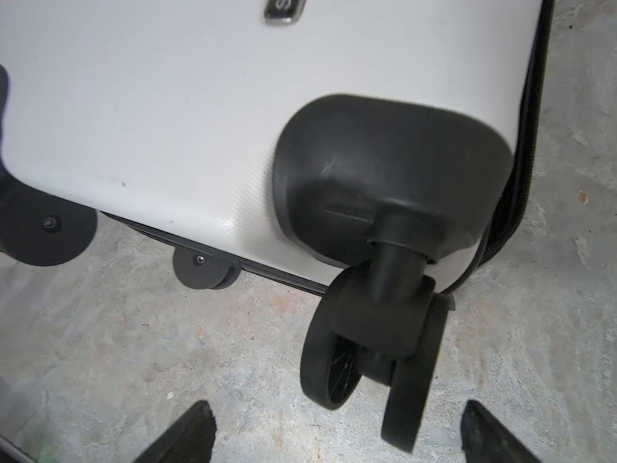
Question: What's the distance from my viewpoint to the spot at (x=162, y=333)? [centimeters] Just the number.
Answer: 36.3

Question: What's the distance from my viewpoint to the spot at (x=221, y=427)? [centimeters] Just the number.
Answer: 30.9

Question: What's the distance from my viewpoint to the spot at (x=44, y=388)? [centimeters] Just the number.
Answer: 41.3

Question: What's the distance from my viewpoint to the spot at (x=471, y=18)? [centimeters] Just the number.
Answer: 9.6

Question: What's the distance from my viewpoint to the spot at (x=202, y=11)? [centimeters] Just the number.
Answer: 13.2

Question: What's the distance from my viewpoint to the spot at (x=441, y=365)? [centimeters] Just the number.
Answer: 24.8

